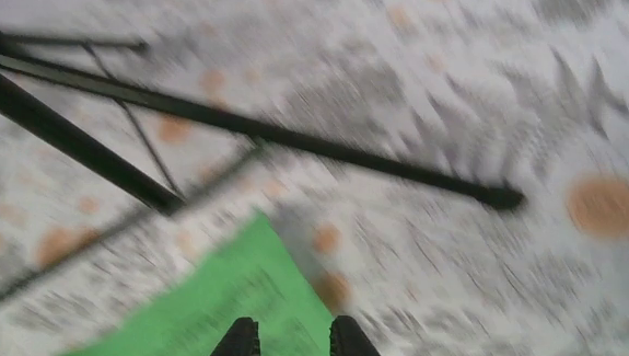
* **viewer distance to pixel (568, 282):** 26.9 centimeters
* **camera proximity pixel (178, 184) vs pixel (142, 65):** pixel (178, 184)
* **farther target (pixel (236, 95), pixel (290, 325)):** pixel (236, 95)
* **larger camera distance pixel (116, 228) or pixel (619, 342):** pixel (116, 228)
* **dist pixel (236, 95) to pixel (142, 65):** 15.9 centimeters
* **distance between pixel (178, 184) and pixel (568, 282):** 30.9 centimeters
